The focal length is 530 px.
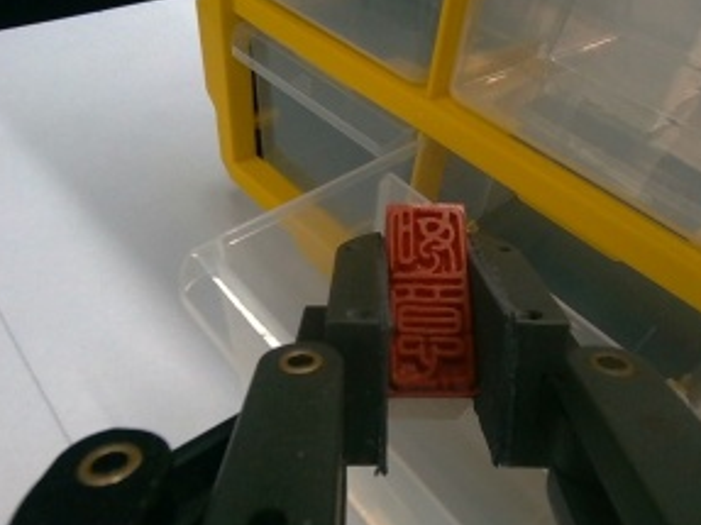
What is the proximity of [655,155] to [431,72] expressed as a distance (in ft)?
0.24

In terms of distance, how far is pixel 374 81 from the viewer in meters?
0.19

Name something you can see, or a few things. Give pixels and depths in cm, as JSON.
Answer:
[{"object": "small red carved block", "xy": [426, 296], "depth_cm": 9.5}]

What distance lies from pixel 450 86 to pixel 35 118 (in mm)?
310

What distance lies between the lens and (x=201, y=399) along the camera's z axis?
232 millimetres

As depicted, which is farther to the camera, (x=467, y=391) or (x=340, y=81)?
(x=340, y=81)

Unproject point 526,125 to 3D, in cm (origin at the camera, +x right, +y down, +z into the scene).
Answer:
(5.4, -4.2, 15.9)

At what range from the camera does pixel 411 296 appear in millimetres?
94

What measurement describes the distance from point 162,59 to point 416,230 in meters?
0.40

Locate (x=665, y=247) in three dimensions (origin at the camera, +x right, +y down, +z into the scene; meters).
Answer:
(0.084, -0.004, 0.136)

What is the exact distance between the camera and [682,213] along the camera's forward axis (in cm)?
13.5

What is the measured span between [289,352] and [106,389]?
0.19m

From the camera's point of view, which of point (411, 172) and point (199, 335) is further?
point (199, 335)

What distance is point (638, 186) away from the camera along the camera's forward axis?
141mm

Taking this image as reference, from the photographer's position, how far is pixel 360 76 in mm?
196

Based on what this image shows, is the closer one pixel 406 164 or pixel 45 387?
pixel 406 164

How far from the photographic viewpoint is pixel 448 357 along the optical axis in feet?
0.29

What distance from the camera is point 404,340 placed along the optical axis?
91mm
